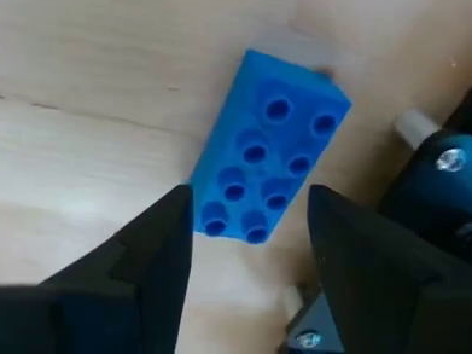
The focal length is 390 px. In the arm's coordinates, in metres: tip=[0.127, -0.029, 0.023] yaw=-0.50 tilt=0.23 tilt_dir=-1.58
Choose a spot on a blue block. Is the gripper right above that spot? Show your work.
Blue block: pixel (269, 166)
Spot straight below the gripper: (250, 164)
Error right in the picture ≈ 0.007 m
Error up in the picture ≈ -0.002 m
Picture right, in the arm's axes = (cos(yaw), sin(yaw)) = (cos(-0.50), sin(-0.50)) = (0.878, -0.479)
Picture up, in the arm's axes = (-sin(yaw), cos(yaw)) = (0.479, 0.878)
Move = error right * picture right + error up * picture up = 0.007 * (0.878, -0.479) + (-0.002) * (0.479, 0.878) = (0.005, -0.005) m
Target = tip + move = (0.127, -0.029) + (0.005, -0.005) = (0.132, -0.034) m
Distance to move = sqrt(0.005^2 + (-0.005)^2) = 0.007 m
Lined up (within 0.02 m)? 0.007 < 0.02, so yes
